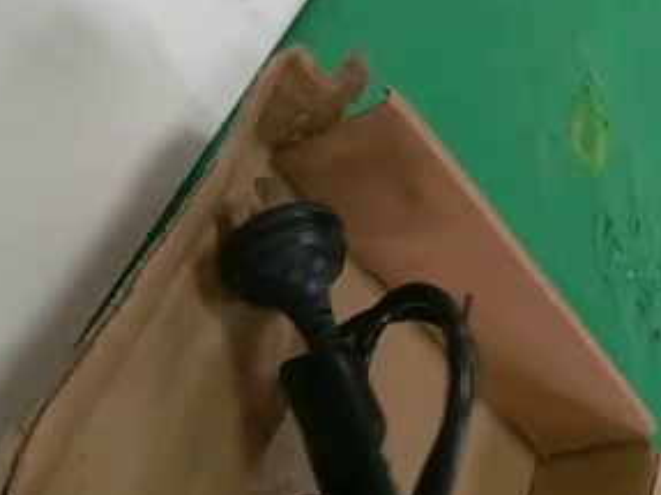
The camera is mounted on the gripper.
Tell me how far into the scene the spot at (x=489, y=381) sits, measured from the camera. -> About 0.338 meters.
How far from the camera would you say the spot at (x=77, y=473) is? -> About 0.223 meters.
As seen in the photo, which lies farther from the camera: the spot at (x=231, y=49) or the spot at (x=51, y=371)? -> The spot at (x=231, y=49).
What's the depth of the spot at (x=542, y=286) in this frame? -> About 0.296 meters.
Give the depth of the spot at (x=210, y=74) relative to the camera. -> About 0.297 meters.
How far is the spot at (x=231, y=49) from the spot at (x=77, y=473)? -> About 0.150 meters.
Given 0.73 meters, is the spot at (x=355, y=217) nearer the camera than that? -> Yes.
